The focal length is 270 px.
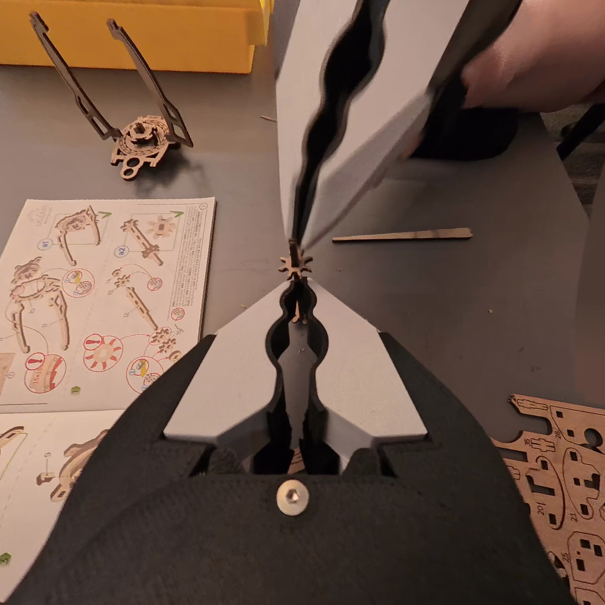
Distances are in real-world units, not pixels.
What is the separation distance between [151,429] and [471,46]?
0.14 meters

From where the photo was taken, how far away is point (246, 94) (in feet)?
0.89

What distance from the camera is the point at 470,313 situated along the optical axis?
0.602 ft

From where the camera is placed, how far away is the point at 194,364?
0.273 ft

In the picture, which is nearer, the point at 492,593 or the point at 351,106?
the point at 492,593

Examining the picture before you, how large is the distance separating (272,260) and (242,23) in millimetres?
220

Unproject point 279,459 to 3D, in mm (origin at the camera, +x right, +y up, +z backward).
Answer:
(-12, -83, -145)

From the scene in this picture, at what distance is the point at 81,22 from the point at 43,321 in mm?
270

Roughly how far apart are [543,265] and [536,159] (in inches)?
4.39

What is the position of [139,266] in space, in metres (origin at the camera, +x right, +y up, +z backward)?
(-0.113, 0.025, -0.190)

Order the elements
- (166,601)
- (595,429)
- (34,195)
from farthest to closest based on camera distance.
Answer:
1. (34,195)
2. (595,429)
3. (166,601)

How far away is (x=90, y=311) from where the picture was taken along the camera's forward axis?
0.576ft

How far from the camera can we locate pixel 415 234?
8.05 inches

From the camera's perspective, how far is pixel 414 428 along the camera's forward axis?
0.215ft

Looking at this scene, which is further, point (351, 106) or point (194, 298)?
point (194, 298)

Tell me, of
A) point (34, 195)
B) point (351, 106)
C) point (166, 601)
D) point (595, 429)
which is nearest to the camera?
point (166, 601)

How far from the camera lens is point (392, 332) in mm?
177

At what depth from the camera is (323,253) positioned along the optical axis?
200mm

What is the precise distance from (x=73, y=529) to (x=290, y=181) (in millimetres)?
110

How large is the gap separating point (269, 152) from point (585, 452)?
0.29 metres

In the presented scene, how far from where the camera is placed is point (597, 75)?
208mm

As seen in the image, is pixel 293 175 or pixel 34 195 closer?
pixel 293 175

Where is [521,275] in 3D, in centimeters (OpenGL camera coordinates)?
(15.6, 2.0, -19.6)
